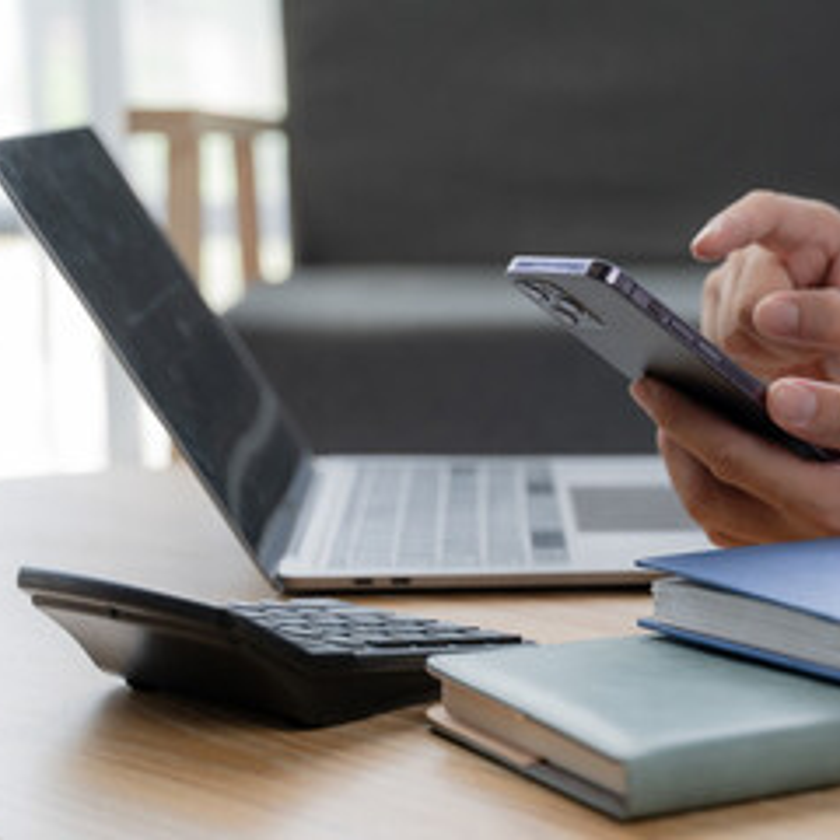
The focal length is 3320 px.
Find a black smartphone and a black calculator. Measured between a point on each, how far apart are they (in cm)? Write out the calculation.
Black smartphone: pixel (649, 341), depth ≈ 112.7 cm
Black calculator: pixel (257, 649), depth ≈ 98.5 cm
Offset in the image plane ≈ 14.2 cm
Depth offset = 112.7 - 98.5 = 14.2 cm
Total distance = √(offset in the image plane² + depth offset²) = √(14.2² + 14.2²) = 20.1 cm
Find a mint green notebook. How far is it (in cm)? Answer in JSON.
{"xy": [782, 715], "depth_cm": 92.9}
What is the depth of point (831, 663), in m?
0.953
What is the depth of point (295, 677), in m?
0.990
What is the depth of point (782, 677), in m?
0.965
